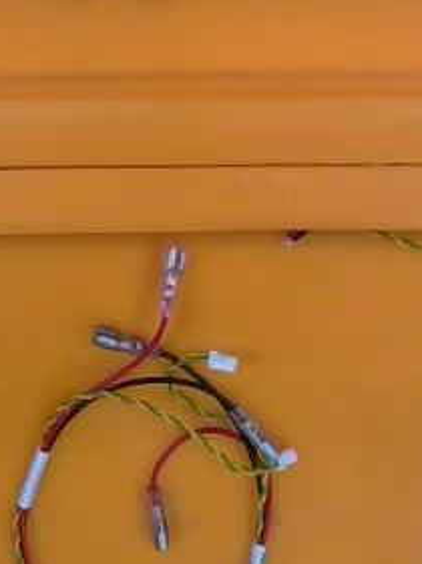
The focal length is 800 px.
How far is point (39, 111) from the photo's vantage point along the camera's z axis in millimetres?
179

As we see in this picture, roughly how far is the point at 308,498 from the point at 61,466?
0.086m

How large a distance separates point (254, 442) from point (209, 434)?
15 millimetres

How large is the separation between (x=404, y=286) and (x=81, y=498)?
5.15 inches

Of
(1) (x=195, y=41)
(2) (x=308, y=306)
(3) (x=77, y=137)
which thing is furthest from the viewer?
(2) (x=308, y=306)

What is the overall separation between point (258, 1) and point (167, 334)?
4.19 inches

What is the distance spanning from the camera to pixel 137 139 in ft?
0.595

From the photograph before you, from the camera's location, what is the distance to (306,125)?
7.18 inches

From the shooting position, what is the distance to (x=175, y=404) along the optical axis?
0.265m

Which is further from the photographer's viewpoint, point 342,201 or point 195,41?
point 195,41

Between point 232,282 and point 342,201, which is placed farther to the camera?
point 232,282

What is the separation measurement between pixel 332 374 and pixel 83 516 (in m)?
0.099

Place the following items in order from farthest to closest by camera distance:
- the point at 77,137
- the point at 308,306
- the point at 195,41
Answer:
the point at 308,306, the point at 195,41, the point at 77,137

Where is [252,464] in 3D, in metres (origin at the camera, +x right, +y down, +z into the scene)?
(0.014, 0.062, 0.271)

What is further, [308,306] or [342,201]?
[308,306]

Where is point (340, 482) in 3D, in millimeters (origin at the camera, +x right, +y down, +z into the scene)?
(44, 69, 275)

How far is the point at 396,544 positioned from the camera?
282 mm

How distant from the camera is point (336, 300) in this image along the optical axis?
0.848ft

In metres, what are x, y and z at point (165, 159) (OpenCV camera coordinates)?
(-0.011, -0.028, 0.183)

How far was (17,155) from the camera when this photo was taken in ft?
0.593

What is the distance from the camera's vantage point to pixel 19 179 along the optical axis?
182mm

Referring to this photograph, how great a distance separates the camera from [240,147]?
0.183 metres
